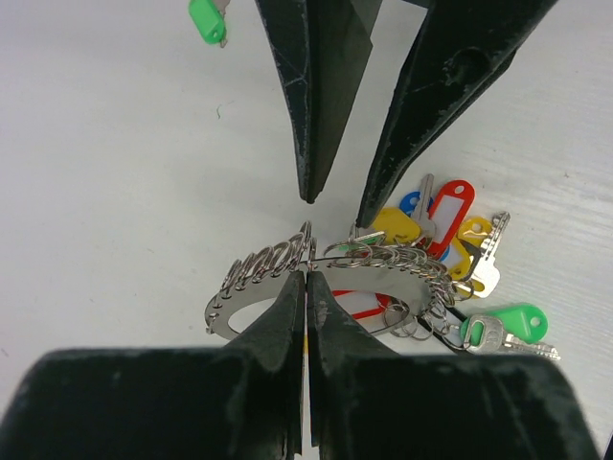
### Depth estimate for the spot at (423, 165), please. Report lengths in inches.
Around 9.5 inches

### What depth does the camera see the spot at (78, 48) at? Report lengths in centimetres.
Around 34.2 centimetres

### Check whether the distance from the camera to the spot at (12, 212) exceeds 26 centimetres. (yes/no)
Yes

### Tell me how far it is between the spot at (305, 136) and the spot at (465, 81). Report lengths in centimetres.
Around 5.2 centimetres

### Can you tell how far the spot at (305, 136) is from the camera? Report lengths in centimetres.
Around 11.8 centimetres

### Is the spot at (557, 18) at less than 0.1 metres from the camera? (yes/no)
No

